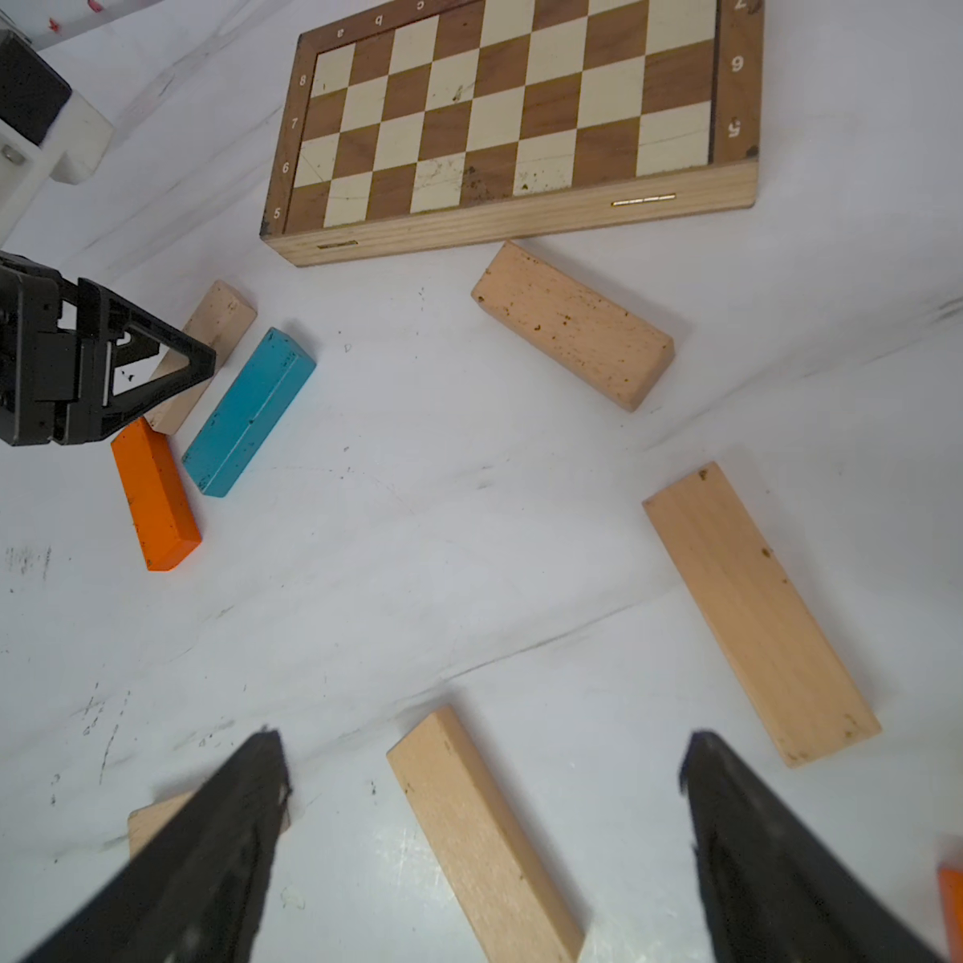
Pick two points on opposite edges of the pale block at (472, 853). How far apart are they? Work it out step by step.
True size ≈ 3.4 cm
Edge pixels: (441, 871), (521, 827)
Size in the image = sqrt((521 - 441)^2 + (871 - 827)^2) = 91 px
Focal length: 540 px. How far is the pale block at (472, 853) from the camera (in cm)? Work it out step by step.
Distance from the camera = focal length * true size / size in the image = 540 * 3.4 / 91 = 20.2 cm
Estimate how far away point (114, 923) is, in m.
0.060
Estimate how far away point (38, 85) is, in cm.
21.0
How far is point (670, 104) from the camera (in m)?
0.208
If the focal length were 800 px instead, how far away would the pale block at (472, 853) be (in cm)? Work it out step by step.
Distance from the camera = focal length * true size / size in the image = 800 * 3.4 / 91 = 29.9 cm
